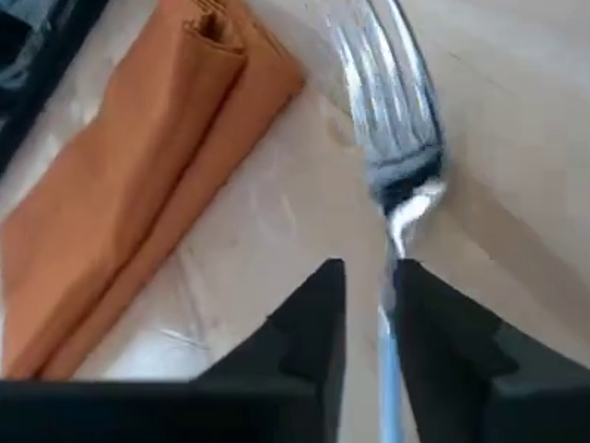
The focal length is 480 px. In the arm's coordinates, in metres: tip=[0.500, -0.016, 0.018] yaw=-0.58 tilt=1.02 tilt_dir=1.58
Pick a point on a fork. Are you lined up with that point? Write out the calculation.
Fork: at (385, 108)
Going straight down, the gripper lands at: (436, 299)
Gap right in the picture ~ -0.010 m
Gap up in the picture ~ 0.065 m
Picture right, in the arm's axes = (cos(yaw), sin(yaw)) = (cos(-0.58), sin(-0.58)) = (0.836, -0.548)
Picture up, in the arm's axes = (-sin(yaw), cos(yaw)) = (0.548, 0.836)
Move = gap right * picture right + gap up * picture up = -0.010 * (0.836, -0.548) + 0.065 * (0.548, 0.836) = (0.027, 0.060) m
Goal = tip + move = (0.500, -0.016) + (0.027, 0.060) = (0.527, 0.044) m
Length of the move = sqrt(0.027**2 + 0.060**2) = 0.066 m
Lined up (within 0.02 m)? 0.066 >= 0.02, so no
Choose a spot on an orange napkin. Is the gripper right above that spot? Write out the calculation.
Orange napkin: at (139, 167)
Going straight down, the gripper lands at: (436, 299)
Gap right in the picture ~ -0.120 m
Gap up in the picture ~ 0.070 m
Picture right, in the arm's axes = (cos(yaw), sin(yaw)) = (cos(-0.58), sin(-0.58)) = (0.836, -0.548)
Picture up, in the arm's axes = (-sin(yaw), cos(yaw)) = (0.548, 0.836)
Move = gap right * picture right + gap up * picture up = -0.120 * (0.836, -0.548) + 0.070 * (0.548, 0.836) = (-0.062, 0.124) m
Goal = tip + move = (0.500, -0.016) + (-0.062, 0.124) = (0.438, 0.108) m
Length of the move = sqrt((-0.062)**2 + 0.124**2) = 0.139 m
Lined up (within 0.02 m)? 0.139 >= 0.02, so no
